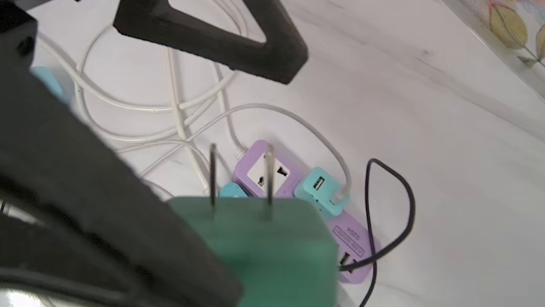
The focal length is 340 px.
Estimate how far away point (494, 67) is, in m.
0.45
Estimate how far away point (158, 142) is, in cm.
38.7
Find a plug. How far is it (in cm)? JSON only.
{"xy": [317, 189], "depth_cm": 31.2}
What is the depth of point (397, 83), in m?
0.43
